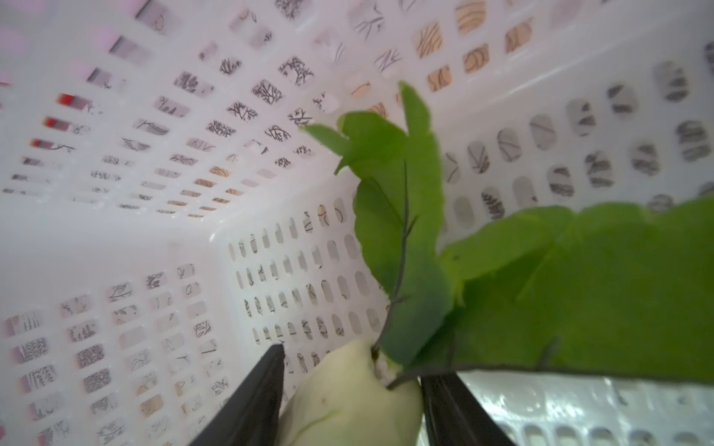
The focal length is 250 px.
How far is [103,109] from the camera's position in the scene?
0.071 meters

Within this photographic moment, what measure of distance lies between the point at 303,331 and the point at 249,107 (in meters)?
0.104

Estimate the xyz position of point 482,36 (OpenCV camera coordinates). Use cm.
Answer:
(3.7, -4.9, 7.2)

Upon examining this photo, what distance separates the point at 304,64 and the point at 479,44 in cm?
5.2

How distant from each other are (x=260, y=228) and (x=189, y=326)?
0.198ft

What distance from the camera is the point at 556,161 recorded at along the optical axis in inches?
3.12

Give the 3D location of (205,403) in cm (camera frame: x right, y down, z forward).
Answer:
(-7.7, 9.1, 13.0)

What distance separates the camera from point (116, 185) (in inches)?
3.90

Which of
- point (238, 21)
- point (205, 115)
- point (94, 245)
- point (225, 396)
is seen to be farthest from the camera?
point (225, 396)

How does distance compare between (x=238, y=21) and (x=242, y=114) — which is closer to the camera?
(x=238, y=21)

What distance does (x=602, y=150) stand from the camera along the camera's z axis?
0.074m

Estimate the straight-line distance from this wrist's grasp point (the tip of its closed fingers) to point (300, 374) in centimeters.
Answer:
5.9

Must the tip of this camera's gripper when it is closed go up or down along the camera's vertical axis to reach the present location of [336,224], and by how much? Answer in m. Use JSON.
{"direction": "up", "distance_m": 0.047}

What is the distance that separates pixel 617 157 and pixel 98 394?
0.662 ft

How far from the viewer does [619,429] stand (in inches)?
3.25

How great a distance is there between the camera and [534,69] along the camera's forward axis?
0.077m

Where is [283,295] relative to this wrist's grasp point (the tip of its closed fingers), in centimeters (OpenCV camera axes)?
(-3.7, -1.1, 4.1)

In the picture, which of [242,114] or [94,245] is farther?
[94,245]

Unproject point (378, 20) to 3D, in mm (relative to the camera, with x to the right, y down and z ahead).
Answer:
(7, -47, 64)

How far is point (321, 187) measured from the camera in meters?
0.117

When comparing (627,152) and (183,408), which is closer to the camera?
(627,152)

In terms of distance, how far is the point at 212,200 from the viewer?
5.02 inches

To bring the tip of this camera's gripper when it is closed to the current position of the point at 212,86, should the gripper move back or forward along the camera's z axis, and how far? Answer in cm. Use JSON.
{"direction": "back", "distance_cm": 2.1}

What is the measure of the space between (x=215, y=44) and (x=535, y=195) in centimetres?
10.4

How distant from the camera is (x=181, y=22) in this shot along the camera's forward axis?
0.059m

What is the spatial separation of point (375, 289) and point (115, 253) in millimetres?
121

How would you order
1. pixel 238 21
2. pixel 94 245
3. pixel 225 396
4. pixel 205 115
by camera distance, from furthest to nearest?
1. pixel 225 396
2. pixel 94 245
3. pixel 205 115
4. pixel 238 21
